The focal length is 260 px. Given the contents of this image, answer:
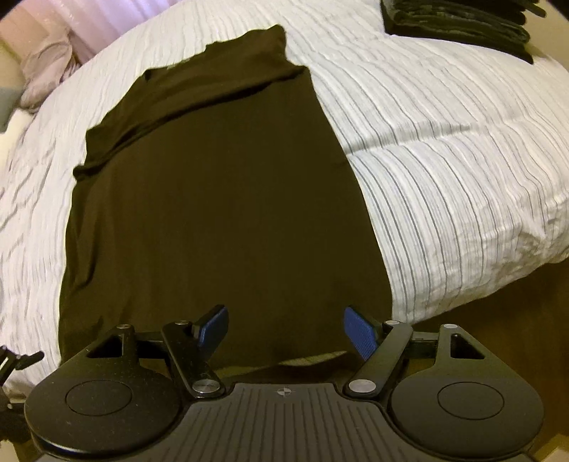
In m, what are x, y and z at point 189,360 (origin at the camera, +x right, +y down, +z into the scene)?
(-0.026, 0.033, 0.069)

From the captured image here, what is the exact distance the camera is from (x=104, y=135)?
44.1 cm

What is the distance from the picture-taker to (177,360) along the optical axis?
6.8cm

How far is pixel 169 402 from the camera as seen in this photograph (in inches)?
1.95

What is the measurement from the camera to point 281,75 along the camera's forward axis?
35.2 cm

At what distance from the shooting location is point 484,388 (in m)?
0.04

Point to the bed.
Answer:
(445, 149)

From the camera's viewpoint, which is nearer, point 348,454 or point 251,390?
point 348,454

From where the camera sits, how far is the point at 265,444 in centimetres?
3.9

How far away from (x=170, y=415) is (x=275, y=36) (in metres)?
0.57

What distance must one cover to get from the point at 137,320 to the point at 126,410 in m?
0.29

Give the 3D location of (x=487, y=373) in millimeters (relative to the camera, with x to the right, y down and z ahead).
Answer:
(58, 35, 50)

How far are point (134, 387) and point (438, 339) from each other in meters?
0.09

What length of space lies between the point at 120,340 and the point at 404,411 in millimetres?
87

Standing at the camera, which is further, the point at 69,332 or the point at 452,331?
the point at 69,332

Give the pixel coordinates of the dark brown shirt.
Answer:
(221,199)

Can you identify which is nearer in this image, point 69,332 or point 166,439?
point 166,439

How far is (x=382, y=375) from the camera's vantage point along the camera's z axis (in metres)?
0.06

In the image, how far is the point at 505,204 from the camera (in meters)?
0.21
